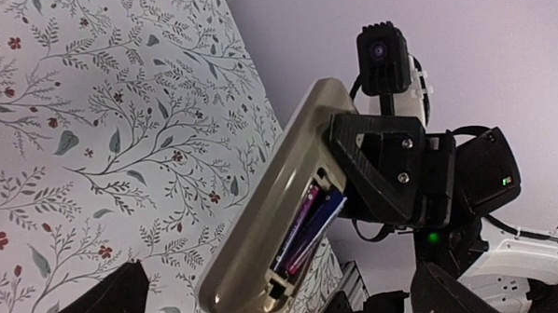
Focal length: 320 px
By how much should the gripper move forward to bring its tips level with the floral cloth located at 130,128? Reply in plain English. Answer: The remaining forward travel before the fingers are even with the floral cloth located at 130,128 is 25.1 centimeters.
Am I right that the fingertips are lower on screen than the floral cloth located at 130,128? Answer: Yes.
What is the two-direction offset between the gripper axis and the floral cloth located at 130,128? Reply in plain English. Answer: In gripper coordinates, pointing the fingers straight at the floral cloth located at 130,128 calls for a shift of 17.6 centimeters to the left and 6.5 centimeters down.
